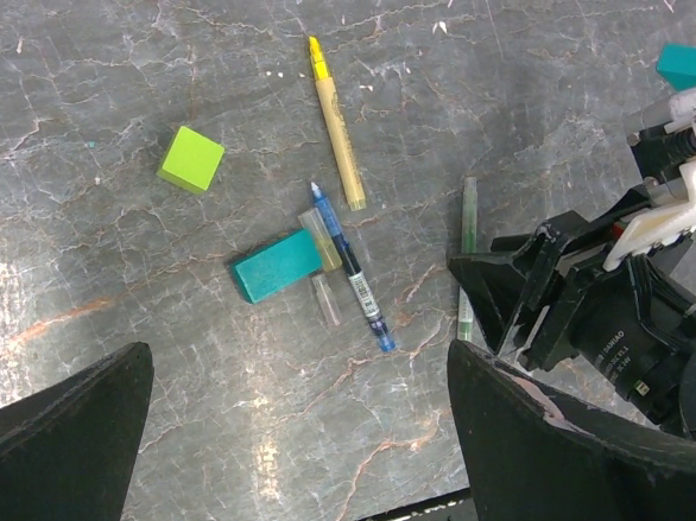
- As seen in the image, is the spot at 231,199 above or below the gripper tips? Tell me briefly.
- The spot at 231,199 appears above the gripper tips in the image.
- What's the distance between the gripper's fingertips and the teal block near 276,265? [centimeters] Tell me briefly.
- roughly 15.1 cm
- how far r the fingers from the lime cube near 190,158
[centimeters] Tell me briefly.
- Around 15.1 cm to the lime cube near 190,158.
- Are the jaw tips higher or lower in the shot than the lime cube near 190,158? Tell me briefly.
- The jaw tips are lower in the shot.
